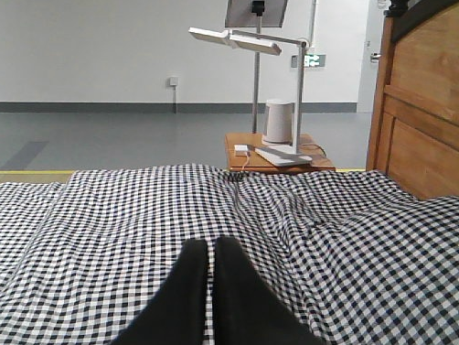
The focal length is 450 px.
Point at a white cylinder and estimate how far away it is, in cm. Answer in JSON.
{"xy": [280, 109], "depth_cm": 191.0}
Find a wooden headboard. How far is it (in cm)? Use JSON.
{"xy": [436, 126], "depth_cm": 120.3}
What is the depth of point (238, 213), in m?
1.10
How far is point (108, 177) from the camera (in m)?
1.38
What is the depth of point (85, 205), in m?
1.20
